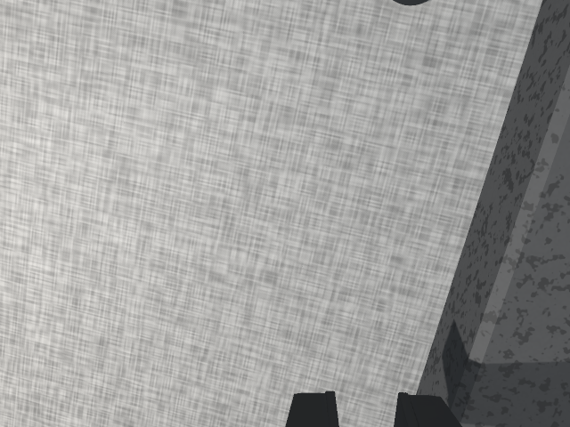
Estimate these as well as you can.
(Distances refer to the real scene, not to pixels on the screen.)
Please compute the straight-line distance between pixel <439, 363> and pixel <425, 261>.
24.8 inches
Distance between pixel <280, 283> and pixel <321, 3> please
16.5 inches
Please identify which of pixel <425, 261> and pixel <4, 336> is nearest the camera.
pixel <425, 261>
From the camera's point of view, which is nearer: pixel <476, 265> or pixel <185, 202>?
pixel <476, 265>
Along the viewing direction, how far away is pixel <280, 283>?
29.8 inches
